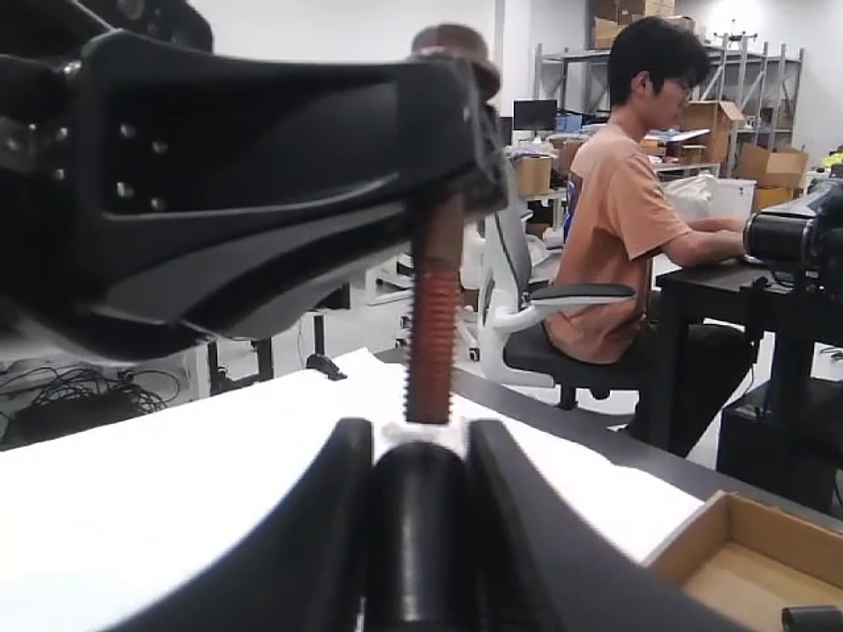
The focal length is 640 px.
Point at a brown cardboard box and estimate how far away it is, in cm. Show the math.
Location: (531, 167)
Edge pixels: (534, 157), (534, 195)
Size in pixels = 195 - 157 = 38 px
Real size ≈ 21.2 cm
Distance from the camera = focal length × real size / size in pixels = 640 × 21.2 / 38 = 357.1 cm
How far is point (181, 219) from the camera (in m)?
0.121
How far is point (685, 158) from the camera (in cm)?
597.6
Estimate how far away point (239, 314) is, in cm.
14.4
